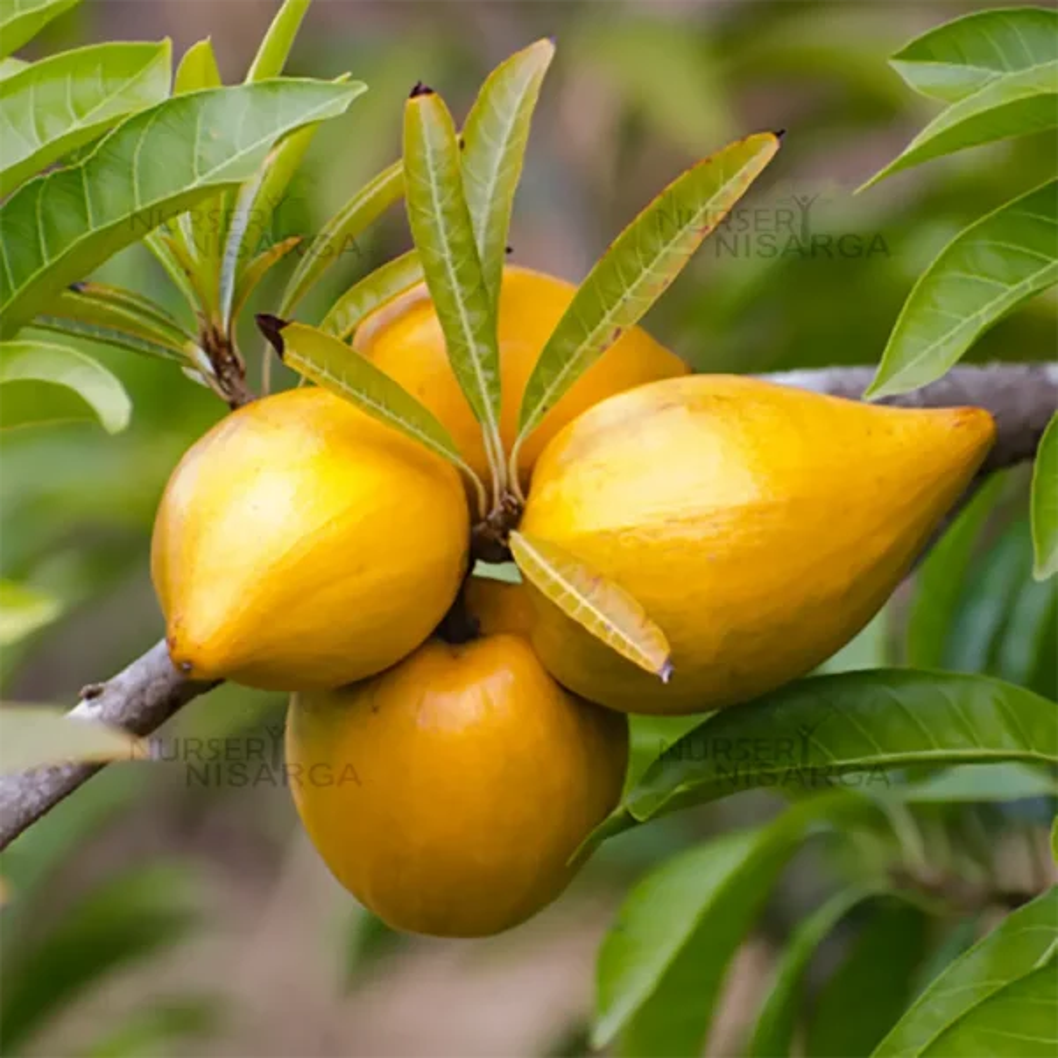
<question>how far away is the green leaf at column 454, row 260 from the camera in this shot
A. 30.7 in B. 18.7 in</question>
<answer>B. 18.7 in</answer>
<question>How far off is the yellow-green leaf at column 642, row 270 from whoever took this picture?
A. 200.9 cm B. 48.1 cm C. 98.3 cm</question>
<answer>B. 48.1 cm</answer>
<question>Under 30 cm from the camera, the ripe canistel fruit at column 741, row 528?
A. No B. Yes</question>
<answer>A. No</answer>
